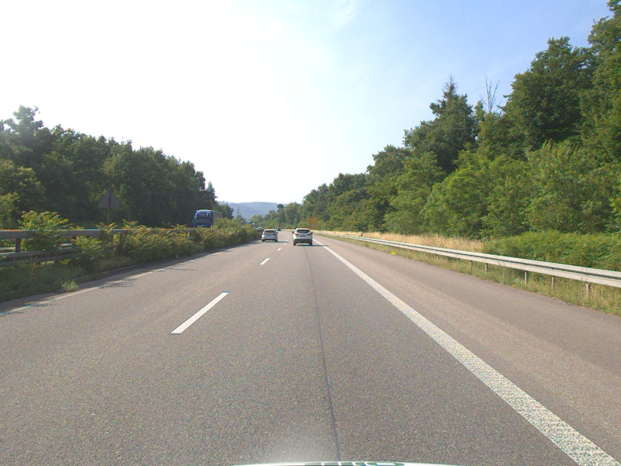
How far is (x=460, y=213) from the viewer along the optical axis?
53.9 m

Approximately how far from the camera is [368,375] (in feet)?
22.2

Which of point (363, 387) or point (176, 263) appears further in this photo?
point (176, 263)

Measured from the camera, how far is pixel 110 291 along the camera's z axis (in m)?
15.3

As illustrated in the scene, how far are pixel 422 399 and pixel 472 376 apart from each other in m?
1.15

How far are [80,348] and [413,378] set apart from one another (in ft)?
13.9

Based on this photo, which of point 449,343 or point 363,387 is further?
point 449,343

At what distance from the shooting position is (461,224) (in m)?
48.3

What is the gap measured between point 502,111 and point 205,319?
189ft

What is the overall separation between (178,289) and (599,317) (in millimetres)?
9682

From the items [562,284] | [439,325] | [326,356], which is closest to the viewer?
[326,356]

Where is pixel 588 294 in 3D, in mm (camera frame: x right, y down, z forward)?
(6122, 1295, 13696)

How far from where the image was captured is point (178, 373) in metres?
6.72

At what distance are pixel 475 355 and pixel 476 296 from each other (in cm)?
736

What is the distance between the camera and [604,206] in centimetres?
3127

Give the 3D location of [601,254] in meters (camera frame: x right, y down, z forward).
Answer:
(7.89, 0.55, 16.89)

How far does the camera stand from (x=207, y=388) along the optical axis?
6.13 metres

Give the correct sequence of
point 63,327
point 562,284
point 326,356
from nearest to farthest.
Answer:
point 326,356 → point 63,327 → point 562,284

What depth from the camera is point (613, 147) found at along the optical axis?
38.2m

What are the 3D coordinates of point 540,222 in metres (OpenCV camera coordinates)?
(11.35, -0.49, 30.66)

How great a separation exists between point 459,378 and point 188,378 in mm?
2850

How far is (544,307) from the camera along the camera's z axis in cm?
1294
